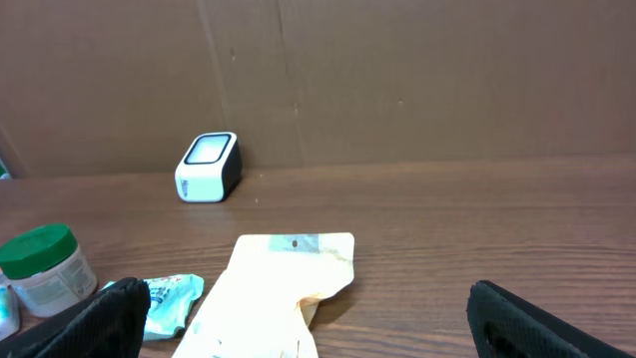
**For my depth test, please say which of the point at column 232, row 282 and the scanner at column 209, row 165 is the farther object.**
The scanner at column 209, row 165

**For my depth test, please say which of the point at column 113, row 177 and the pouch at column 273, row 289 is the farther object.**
The point at column 113, row 177

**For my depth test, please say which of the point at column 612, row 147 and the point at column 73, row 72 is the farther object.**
The point at column 73, row 72

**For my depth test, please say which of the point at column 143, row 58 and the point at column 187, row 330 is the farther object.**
The point at column 143, row 58

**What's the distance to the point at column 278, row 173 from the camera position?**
Approx. 650 mm

